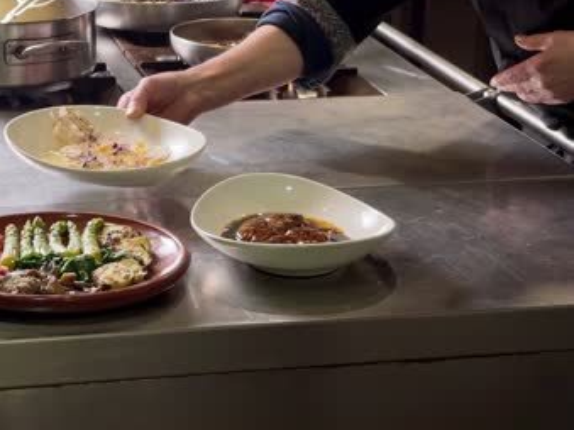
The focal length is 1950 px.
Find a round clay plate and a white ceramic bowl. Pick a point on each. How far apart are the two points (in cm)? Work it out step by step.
Round clay plate: at (65, 303), depth ≈ 193.2 cm
White ceramic bowl: at (288, 202), depth ≈ 219.0 cm
Gap in the image plane ≈ 25.7 cm
Depth gap = 219.0 − 193.2 = 25.8 cm
Straight-line distance = √(gap in the image plane² + depth gap²) = √(25.7² + 25.8²) = 36.4 cm
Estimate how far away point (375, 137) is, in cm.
254.1
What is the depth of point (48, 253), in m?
2.025
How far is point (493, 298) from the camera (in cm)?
201.1
